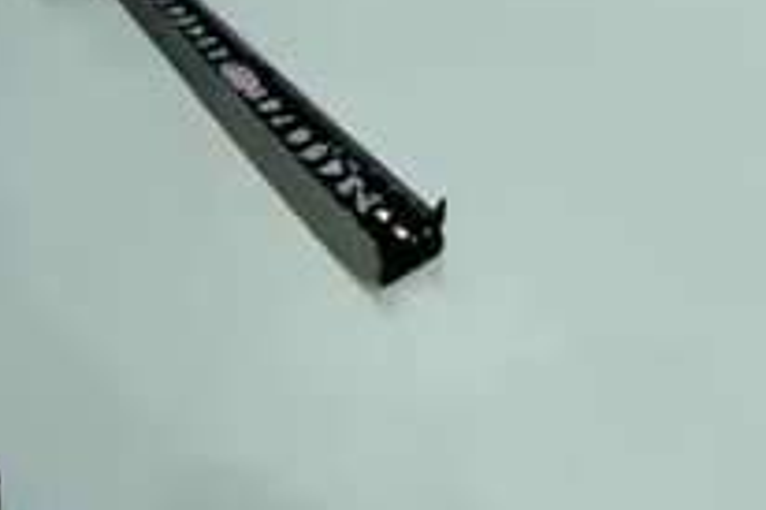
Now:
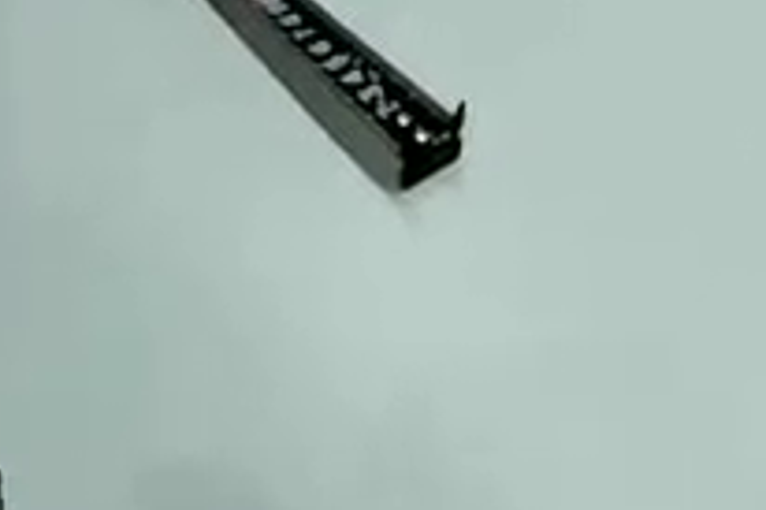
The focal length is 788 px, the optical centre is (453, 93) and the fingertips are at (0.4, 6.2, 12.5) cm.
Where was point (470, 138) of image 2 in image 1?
[450, 233]
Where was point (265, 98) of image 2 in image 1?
[243, 188]
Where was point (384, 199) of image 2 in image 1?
[363, 295]
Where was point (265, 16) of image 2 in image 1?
[243, 101]
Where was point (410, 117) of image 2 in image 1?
[390, 211]
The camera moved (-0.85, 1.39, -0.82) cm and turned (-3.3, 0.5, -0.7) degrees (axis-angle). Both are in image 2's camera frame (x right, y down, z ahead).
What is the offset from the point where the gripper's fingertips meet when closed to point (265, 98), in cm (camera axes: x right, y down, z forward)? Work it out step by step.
In image 1: (243, 188)
Lens distortion: small
Corrected for the turn = (243, 188) rotated by (3.3, -0.5, 0.7) degrees = (236, 140)
Disparity in y = 140 - 98 = 42 px
Pixels from centre = 140 - 93 = 47 px
Depth = (focal length * move down - pixels from centre * move ahead) / disparity = (788 * 1.39 - 47 * (-0.82)) / 42 = (1095.32 - (-38.54)) / 42 = 1133.86 / 42 = 27.0 cm
Right of the camera = (x - centre x) * depth / focal length = (265 - 453) * 27.0 / 788 = -6.4 cm
Down from the camera = (y - centre y) * depth / focal length = (98 - 93) * 27.0 / 788 = 0.2 cm
Offset = (right, down, depth) - fingertips = (-6.4, 0.2, 27.0) - (0.4, 6.2, 12.5) = (-6.8, -6.0, 14.5) cm
Is that point where the fingertips would close? no
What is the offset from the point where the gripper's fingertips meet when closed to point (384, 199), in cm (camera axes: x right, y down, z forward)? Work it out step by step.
In image 1: (363, 295)
Lens distortion: too large to triangulate
Estimated depth: about 24.2 cm
Right of the camera = (x - centre x) * depth / focal length = (384 - 453) * 24.2 / 788 = -2.1 cm
Down from the camera = (y - centre y) * depth / focal length = (199 - 93) * 24.2 / 788 = 3.3 cm
Offset = (right, down, depth) - fingertips = (-2.1, 3.3, 24.2) - (0.4, 6.2, 12.5) = (-2.5, -2.9, 11.7) cm
Is that point where the fingertips would close? no
